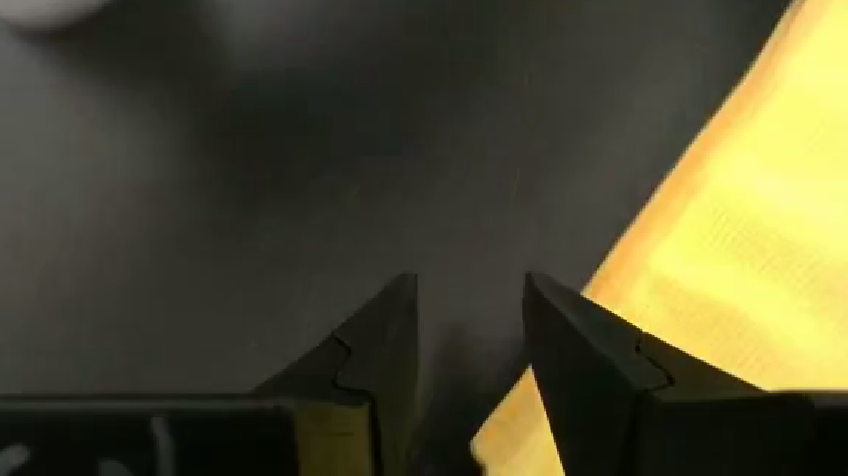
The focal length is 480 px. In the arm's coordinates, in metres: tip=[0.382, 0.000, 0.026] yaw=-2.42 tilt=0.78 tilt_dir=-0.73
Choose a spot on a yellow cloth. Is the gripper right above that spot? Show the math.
Yellow cloth: at (749, 270)
Where the gripper would land: (478, 326)
Gap right in the image ≈ 0.074 m
Gap up in the image ≈ 0.011 m
Image right, in the arm's axes = (cos(yaw), sin(yaw)) = (cos(-2.42), sin(-2.42)) = (-0.751, -0.661)
Image up, in the arm's axes = (-sin(yaw), cos(yaw)) = (0.661, -0.751)
Move = gap right × image right + gap up × image up = 0.074 × (-0.751, -0.661) + 0.011 × (0.661, -0.751) = (-0.048, -0.057) m
Target = tip + move = (0.382, 0.000) + (-0.048, -0.057) = (0.334, -0.057) m
Length of the move = √((-0.048)² + (-0.057)²) = 0.075 m
Lined up (within 0.02 m)? 0.075 ≥ 0.02, so no
